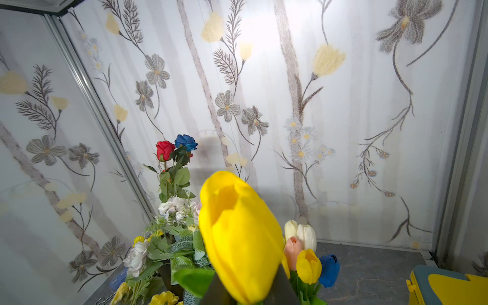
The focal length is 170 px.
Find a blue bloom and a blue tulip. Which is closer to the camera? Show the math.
Blue bloom: pixel (183, 140), depth ≈ 53.5 cm
Blue tulip: pixel (329, 262), depth ≈ 26.3 cm
Depths: 26.3 < 53.5
Closer to the camera: blue tulip
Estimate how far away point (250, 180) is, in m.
0.681
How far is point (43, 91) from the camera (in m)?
0.624
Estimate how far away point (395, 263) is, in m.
0.518
